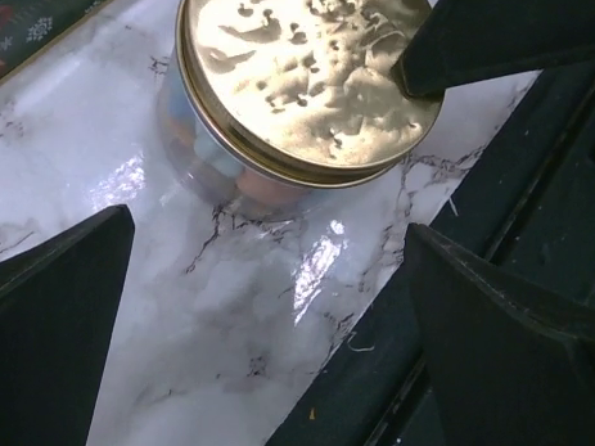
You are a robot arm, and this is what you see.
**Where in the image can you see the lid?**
[306, 53]

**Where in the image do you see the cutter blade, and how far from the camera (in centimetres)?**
Cutter blade not found

